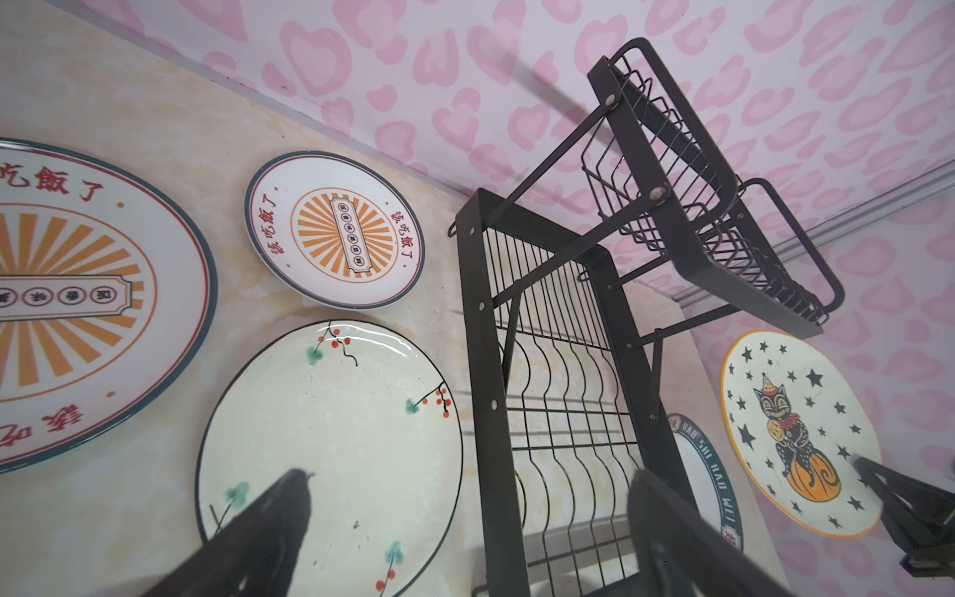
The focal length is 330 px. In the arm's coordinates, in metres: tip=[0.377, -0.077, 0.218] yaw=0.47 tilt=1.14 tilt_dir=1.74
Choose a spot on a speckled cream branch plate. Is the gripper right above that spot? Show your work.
Speckled cream branch plate: pixel (339, 407)
Going straight down, the gripper lands at: (299, 520)
Error right in the picture ≈ 0.012 m
Error up in the picture ≈ 0.076 m
Picture right, in the arm's axes = (cos(yaw), sin(yaw)) = (cos(0.47), sin(0.47)) = (0.892, 0.453)
Picture up, in the arm's axes = (-sin(yaw), cos(yaw)) = (-0.453, 0.892)
Move = error right * picture right + error up * picture up = 0.012 * (0.892, 0.453) + 0.076 * (-0.453, 0.892) = (-0.024, 0.073) m
Goal = tip + move = (0.377, -0.077) + (-0.024, 0.073) = (0.353, -0.004) m
Distance to move = sqrt((-0.024)^2 + 0.073^2) = 0.077 m
Lined up (within 0.02 m)? 0.077 >= 0.02, so no
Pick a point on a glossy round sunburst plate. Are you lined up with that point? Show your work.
Glossy round sunburst plate: pixel (336, 237)
Going straight down, the gripper lands at: (299, 520)
Error right in the picture ≈ -0.024 m (measured parallel to the ground, though from here the point appears right of the landing spot)
Error up in the picture ≈ 0.234 m
Picture right, in the arm's axes = (cos(yaw), sin(yaw)) = (cos(0.47), sin(0.47)) = (0.892, 0.453)
Picture up, in the arm's axes = (-sin(yaw), cos(yaw)) = (-0.453, 0.892)
Move = error right * picture right + error up * picture up = -0.024 * (0.892, 0.453) + 0.234 * (-0.453, 0.892) = (-0.127, 0.198) m
Goal = tip + move = (0.377, -0.077) + (-0.127, 0.198) = (0.250, 0.121) m
Distance to move = sqrt((-0.127)^2 + 0.198^2) = 0.235 m
Lined up (within 0.02 m)? 0.235 >= 0.02, so no
